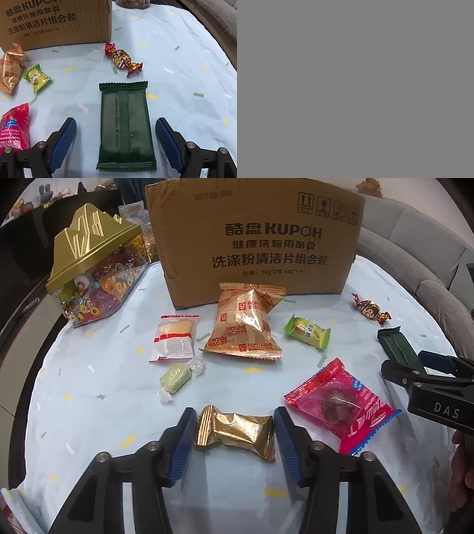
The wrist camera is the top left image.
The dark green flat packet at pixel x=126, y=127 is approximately 4.8cm in width.
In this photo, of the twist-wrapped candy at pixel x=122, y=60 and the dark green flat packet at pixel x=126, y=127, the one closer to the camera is the dark green flat packet.
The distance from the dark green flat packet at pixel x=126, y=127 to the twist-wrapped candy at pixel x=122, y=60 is 8.2cm.
